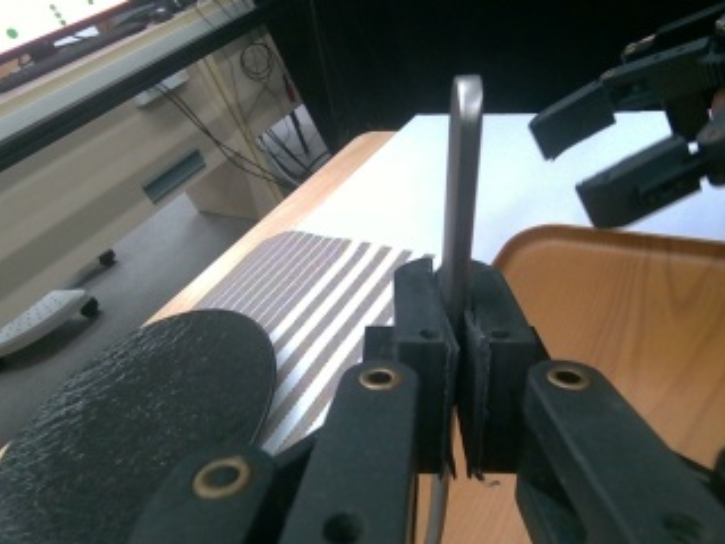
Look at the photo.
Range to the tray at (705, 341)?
10.2 in

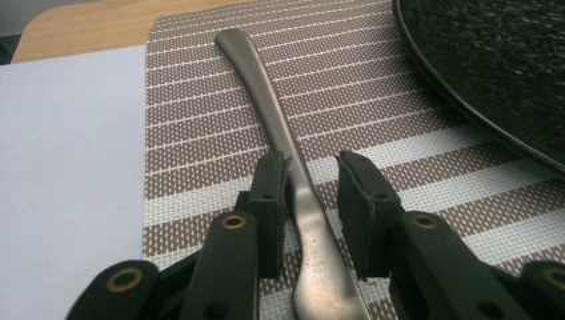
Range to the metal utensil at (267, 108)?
5.0 in

